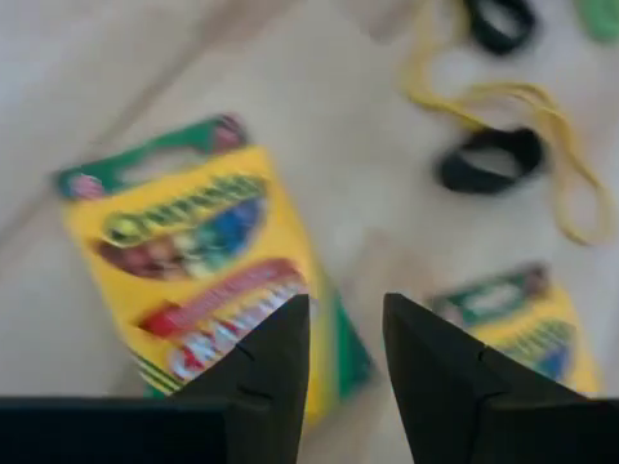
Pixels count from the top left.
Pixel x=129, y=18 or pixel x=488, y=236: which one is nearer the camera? pixel x=129, y=18
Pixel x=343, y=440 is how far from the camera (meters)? 0.145 m
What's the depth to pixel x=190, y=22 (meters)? 0.172 m
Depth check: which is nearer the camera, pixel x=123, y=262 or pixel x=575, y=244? pixel x=123, y=262
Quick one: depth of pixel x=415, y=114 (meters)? 0.199 m
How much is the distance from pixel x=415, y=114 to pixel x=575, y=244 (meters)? 0.107 m
